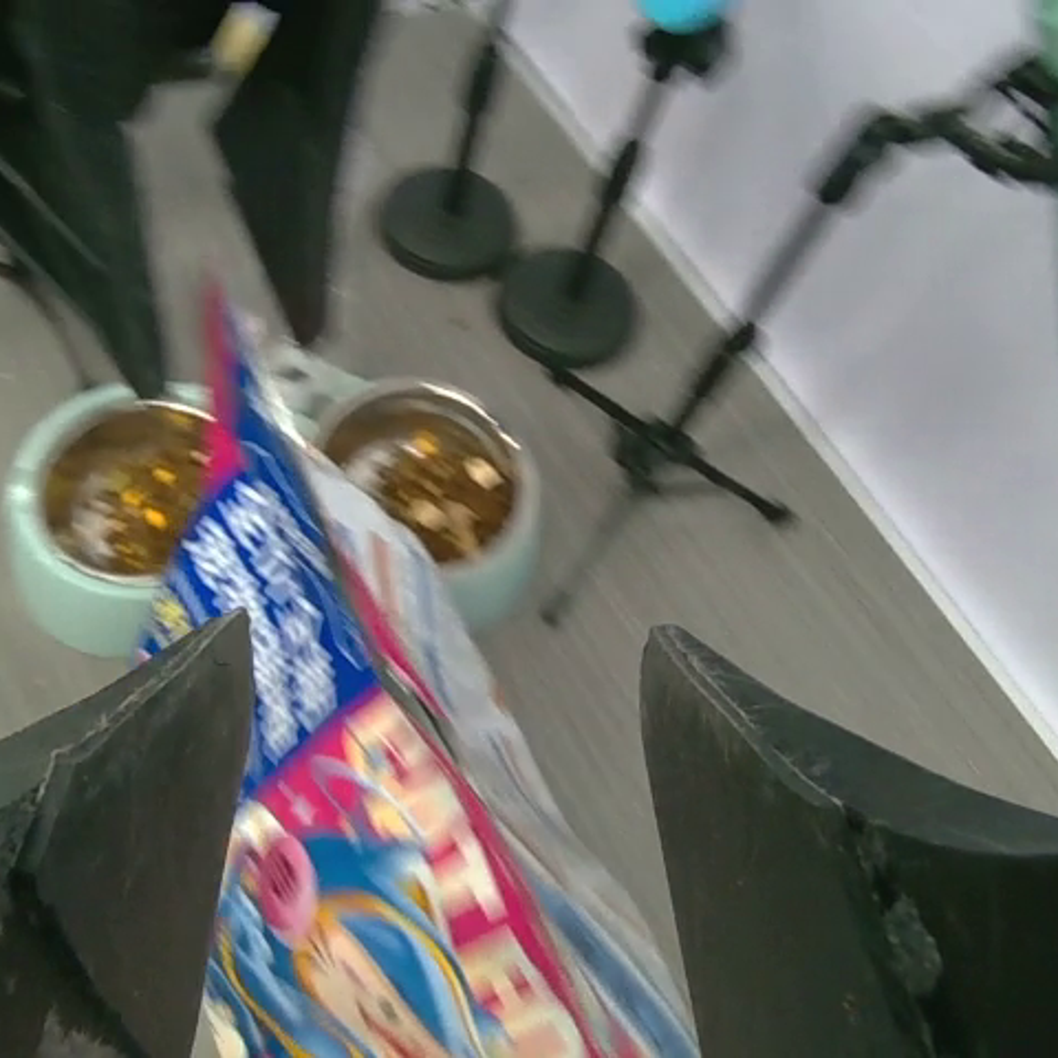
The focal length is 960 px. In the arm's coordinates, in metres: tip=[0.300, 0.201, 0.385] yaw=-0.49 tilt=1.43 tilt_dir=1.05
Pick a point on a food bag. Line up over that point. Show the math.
Food bag: pixel (422, 935)
Going straight down, the gripper lands at: (345, 842)
Offset right in the image ~ 0.020 m
Offset up in the image ~ -0.025 m
Image right, in the arm's axes = (cos(yaw), sin(yaw)) = (cos(-0.49), sin(-0.49)) = (0.882, -0.471)
Image up, in the arm's axes = (-sin(yaw), cos(yaw)) = (0.471, 0.882)
Move = offset right * image right + offset up * image up = 0.020 * (0.882, -0.471) + (-0.025) * (0.471, 0.882) = (0.006, -0.031) m
Goal = tip + move = (0.300, 0.201) + (0.006, -0.031) = (0.306, 0.170) m
Length of the move = sqrt(0.006**2 + (-0.031)**2) = 0.032 m
Lined up before moving (within 0.02 m)? 0.032 >= 0.02, so no
